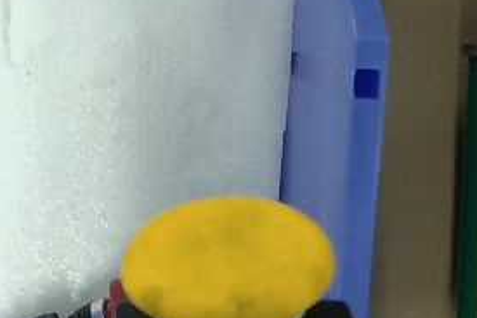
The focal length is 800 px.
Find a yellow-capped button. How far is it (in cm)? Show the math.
Location: (226, 270)
Edge pixels: (122, 270), (333, 270)
Size in pixels = 333 - 122 = 211 px
Real size ≈ 4.1 cm
Depth = focal length × real size / size in pixels = 800 × 4.1 / 211 = 15.5 cm
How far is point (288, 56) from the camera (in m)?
0.38
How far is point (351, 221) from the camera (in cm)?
27.2
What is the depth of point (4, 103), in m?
0.38
